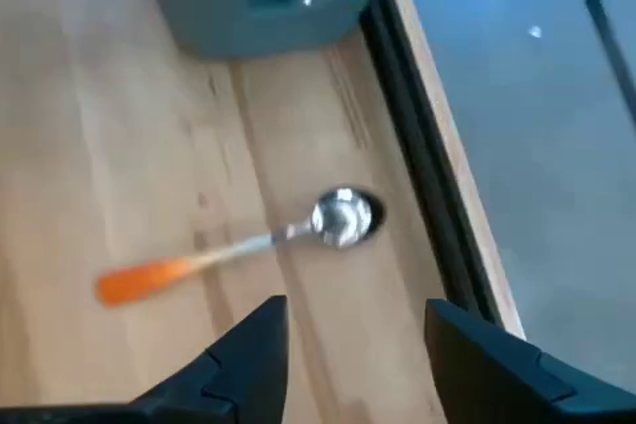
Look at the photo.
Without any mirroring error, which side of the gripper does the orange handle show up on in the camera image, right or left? left
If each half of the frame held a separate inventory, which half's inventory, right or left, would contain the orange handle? left
